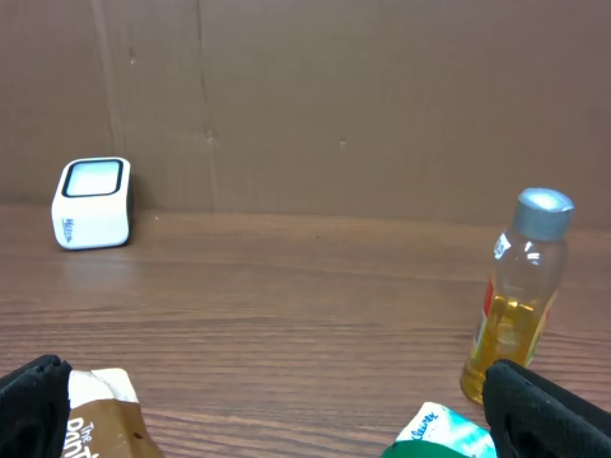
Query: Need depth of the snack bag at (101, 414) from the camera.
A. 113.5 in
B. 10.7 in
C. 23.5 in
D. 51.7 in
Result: B
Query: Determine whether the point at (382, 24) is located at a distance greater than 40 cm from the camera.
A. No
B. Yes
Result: B
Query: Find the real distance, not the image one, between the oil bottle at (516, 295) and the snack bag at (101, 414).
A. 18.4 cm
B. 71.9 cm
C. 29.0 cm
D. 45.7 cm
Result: C
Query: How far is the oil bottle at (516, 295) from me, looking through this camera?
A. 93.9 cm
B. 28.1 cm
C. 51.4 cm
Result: B
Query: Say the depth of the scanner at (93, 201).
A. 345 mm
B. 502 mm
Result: B
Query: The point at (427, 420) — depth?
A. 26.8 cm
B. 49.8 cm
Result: A
